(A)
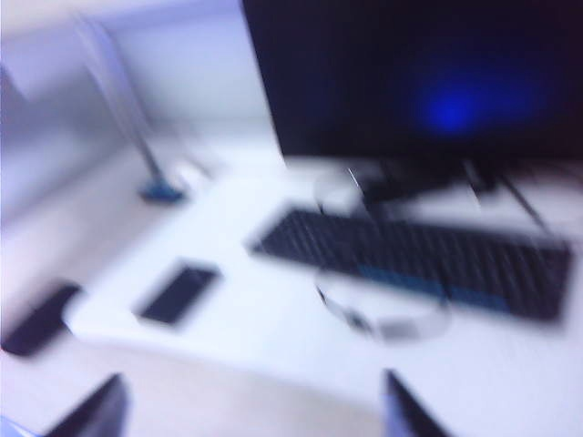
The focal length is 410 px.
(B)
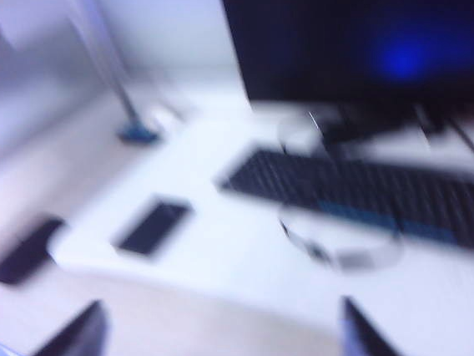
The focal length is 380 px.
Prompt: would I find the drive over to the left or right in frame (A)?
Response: Left.

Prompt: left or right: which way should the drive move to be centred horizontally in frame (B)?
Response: Right.

